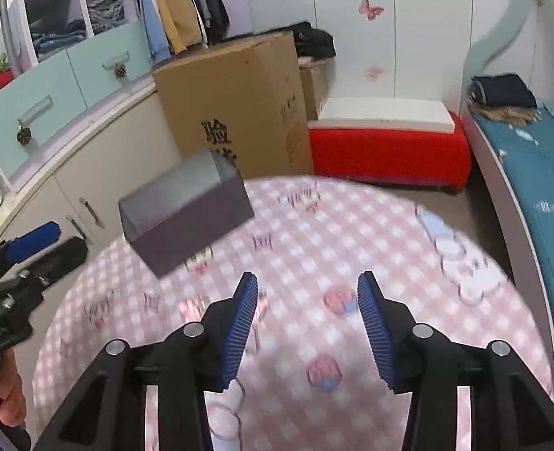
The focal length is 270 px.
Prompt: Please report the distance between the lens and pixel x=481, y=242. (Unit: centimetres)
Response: approximately 94.6 cm

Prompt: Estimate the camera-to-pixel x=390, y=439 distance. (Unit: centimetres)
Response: approximately 13.9 cm

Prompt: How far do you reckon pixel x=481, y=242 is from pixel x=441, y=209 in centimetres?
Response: approximately 26.3 cm

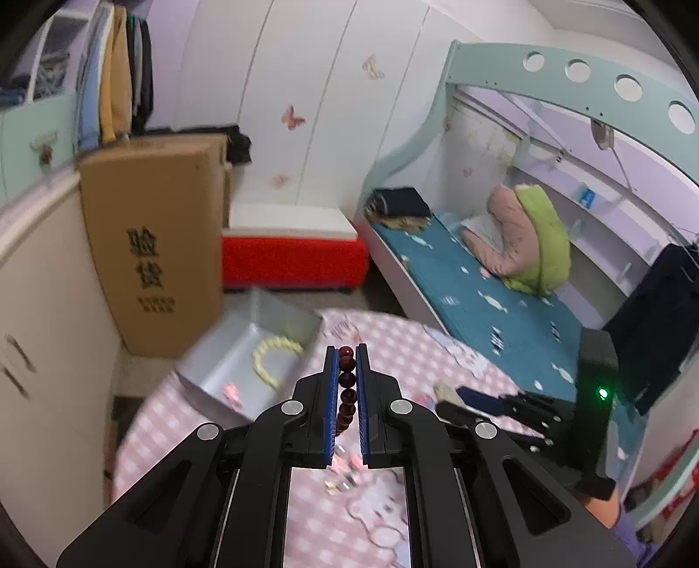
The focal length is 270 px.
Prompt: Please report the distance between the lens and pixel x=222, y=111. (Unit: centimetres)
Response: approximately 99.5 cm

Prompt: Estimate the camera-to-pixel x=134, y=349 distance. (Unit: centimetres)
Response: approximately 87.5 cm

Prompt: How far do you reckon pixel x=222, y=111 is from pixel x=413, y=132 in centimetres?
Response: approximately 106.4 cm

